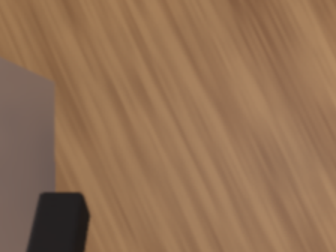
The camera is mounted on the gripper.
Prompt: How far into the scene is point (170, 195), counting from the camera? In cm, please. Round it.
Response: Roughly 25 centimeters.

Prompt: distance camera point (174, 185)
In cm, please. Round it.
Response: I'd say 25 centimeters.

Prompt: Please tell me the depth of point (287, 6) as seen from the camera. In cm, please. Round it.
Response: 25 centimeters, roughly.

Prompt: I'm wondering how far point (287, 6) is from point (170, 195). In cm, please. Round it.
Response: roughly 10 centimeters

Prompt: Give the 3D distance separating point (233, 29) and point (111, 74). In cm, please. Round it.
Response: Close to 6 centimeters.

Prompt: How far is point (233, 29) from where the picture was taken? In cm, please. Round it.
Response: Point (233, 29) sits about 25 centimeters away.

